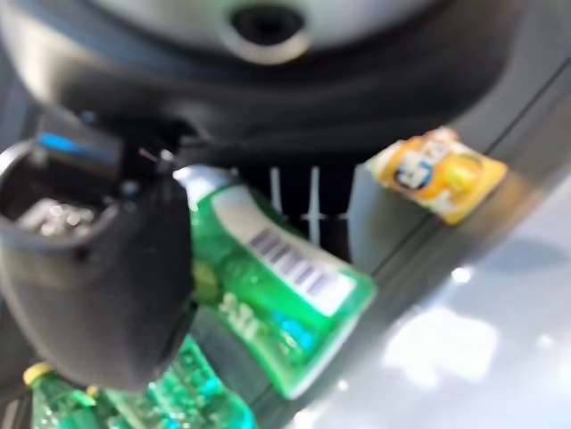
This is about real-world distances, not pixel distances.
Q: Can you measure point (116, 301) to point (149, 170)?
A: 32 mm
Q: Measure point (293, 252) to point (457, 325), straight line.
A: 181 mm
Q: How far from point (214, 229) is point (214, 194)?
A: 14 mm
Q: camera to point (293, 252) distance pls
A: 84 mm
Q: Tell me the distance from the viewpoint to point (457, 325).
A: 198 mm
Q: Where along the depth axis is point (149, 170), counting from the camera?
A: 69 mm
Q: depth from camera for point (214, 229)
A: 90 mm
